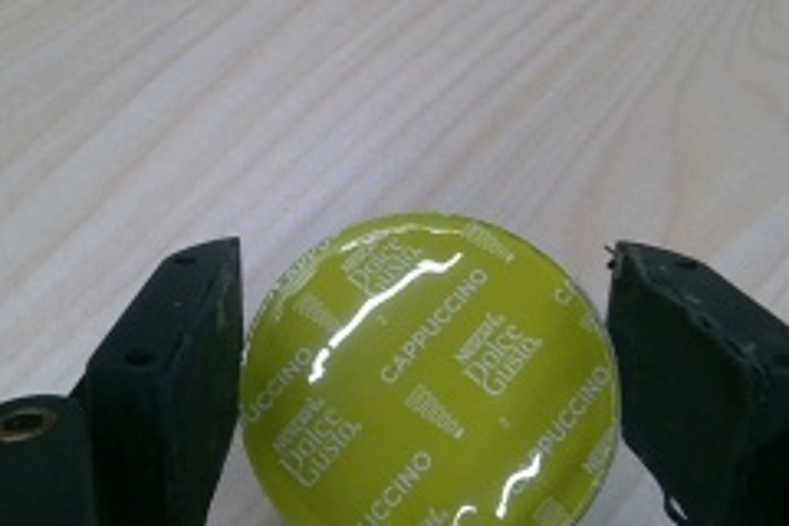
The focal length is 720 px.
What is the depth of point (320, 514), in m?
0.080
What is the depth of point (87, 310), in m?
0.148
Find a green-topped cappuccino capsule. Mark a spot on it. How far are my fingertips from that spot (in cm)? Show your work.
Where the fingertips would meet: pixel (426, 307), depth ≈ 11.4 cm
Green-topped cappuccino capsule: pixel (429, 386), depth ≈ 8.4 cm
Ahead = object depth − fingertip depth = 8.4 − 11.4 = -3.0 cm
Right of the fingertips ≈ -0.2 cm
Down from the fingertips ≈ 0.7 cm
Distance = √(ahead² + right² + down²) = √((-3.0)² + (-0.2)² + 0.7²) = 3.1 cm
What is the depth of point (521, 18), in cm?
18.9
